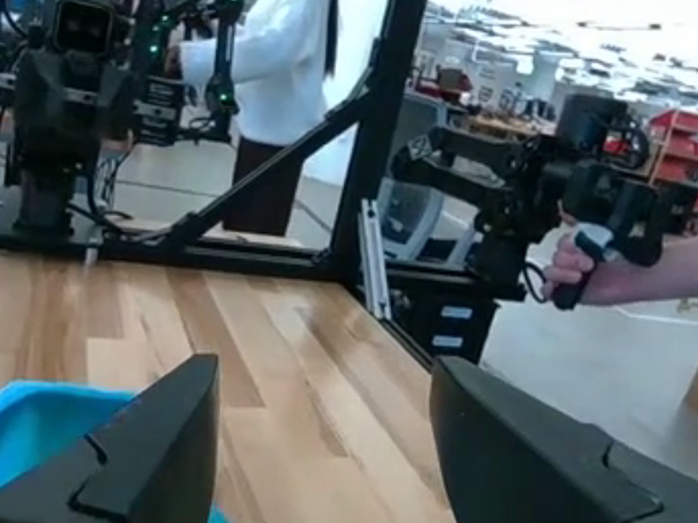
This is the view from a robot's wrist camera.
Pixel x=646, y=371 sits 339.8 cm from the camera.
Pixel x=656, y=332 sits 413.4 cm from the camera.
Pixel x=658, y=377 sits 337.3 cm from the camera.
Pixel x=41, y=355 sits 49.7 cm from the camera.
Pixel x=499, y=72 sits 486.7 cm from the camera.
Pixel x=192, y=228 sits 77.8 cm from the camera.
